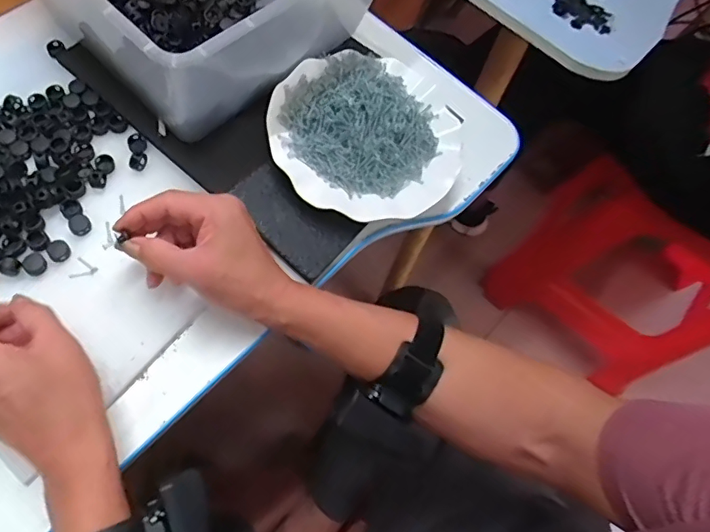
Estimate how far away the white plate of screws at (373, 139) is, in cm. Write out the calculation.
Edges: (265, 125), (461, 125)
Physical size ≈ 18.5 cm
Apparent size = 461 − 265 = 196 px
Focal length ≈ 520 px
Distance from the camera = focal length × physical size ÷ apparent size = 520 × 18.5 ÷ 196 = 49.1 cm
